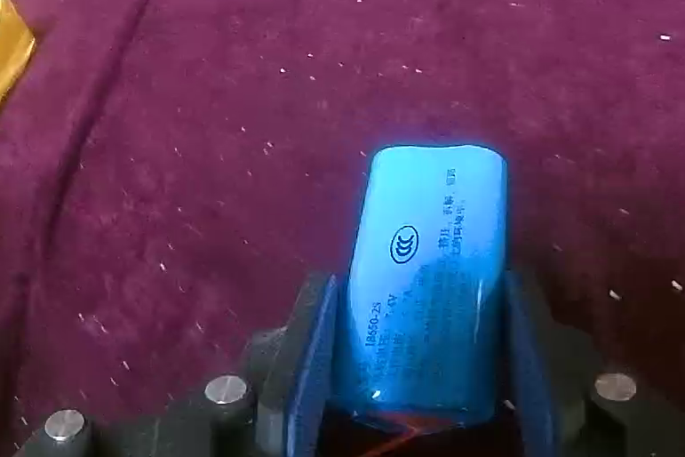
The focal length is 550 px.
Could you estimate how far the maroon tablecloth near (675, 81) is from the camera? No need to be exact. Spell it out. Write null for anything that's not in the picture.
Fifteen centimetres
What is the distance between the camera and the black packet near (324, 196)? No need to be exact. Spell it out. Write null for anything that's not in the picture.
null
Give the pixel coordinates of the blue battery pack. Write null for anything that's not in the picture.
(428, 285)
